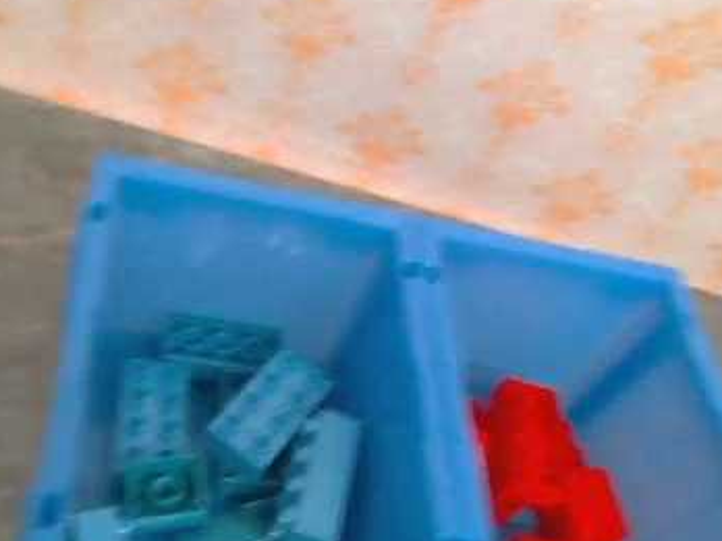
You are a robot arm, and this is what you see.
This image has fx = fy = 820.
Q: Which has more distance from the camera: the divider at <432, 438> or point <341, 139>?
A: Point <341, 139>
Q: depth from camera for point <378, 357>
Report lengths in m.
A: 0.379 m
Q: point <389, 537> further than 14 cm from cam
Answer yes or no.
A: Yes
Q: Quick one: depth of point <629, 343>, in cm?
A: 44.5 cm
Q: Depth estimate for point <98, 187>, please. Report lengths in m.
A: 0.344 m
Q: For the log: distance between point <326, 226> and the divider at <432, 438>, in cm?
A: 11.9 cm
